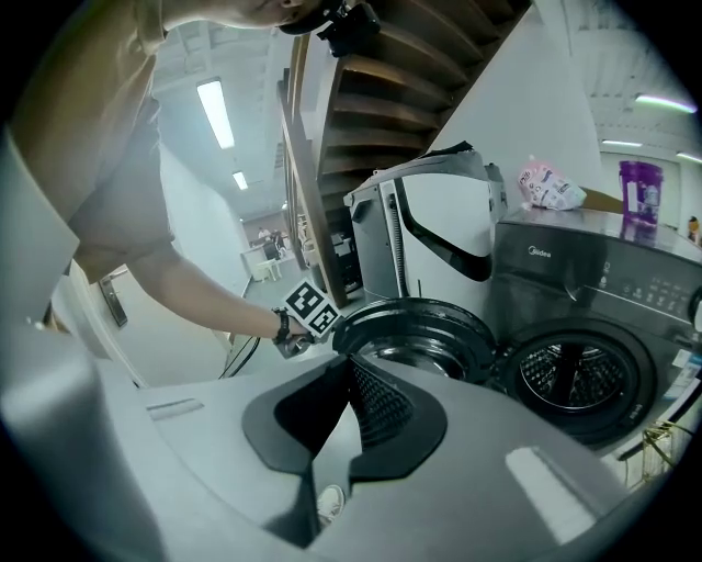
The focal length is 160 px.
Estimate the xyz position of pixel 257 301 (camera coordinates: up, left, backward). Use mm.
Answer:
(-451, 1534, -2470)

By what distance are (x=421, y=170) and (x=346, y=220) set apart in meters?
1.543

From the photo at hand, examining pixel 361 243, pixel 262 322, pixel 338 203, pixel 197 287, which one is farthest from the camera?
pixel 338 203

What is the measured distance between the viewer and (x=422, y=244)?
60.6cm

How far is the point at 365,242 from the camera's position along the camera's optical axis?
0.853 m

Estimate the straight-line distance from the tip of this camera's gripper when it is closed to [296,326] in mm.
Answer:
231

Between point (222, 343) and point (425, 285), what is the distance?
5.594ft

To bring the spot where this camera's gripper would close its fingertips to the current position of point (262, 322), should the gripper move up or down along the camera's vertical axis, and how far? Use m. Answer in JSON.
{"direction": "down", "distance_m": 0.033}

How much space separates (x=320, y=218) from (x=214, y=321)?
4.415 ft

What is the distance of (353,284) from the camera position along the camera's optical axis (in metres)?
2.047

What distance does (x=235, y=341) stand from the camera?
4.794ft

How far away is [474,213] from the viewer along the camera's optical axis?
0.482 meters

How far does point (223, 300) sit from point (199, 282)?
4.6cm

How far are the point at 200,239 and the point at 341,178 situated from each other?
1905 mm

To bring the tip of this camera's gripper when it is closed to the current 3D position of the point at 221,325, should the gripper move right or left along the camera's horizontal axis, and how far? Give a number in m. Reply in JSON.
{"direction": "left", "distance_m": 0.202}

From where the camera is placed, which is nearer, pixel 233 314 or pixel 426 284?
pixel 233 314

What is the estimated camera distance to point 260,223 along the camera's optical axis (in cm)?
368.6

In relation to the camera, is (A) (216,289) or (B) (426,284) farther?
(B) (426,284)

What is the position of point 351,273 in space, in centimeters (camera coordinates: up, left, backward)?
(-0.2, -0.2, -201.3)

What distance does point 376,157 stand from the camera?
1.482 metres

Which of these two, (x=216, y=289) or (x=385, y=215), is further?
(x=385, y=215)

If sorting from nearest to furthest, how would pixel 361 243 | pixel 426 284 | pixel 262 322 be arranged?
pixel 262 322
pixel 426 284
pixel 361 243

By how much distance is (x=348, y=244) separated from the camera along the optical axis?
1.894 meters

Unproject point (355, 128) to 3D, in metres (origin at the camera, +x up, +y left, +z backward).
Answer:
(1.174, -0.037, -1.094)

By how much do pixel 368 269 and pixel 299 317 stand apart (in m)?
0.697

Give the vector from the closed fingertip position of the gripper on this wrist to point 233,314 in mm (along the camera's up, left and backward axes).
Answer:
(-13, 183, -123)

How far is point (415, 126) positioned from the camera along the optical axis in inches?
47.01
